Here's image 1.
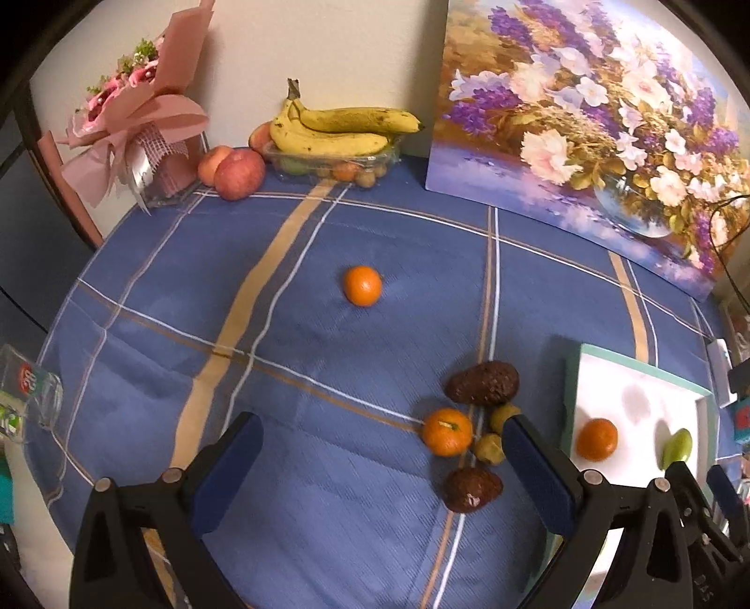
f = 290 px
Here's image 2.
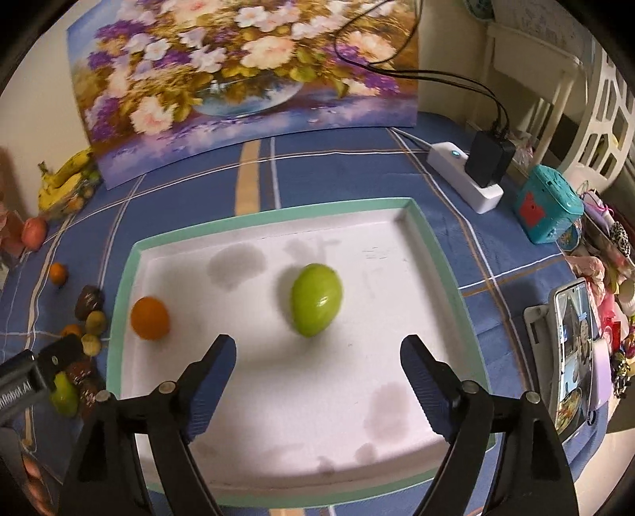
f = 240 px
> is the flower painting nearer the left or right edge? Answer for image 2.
left
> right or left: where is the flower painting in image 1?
right
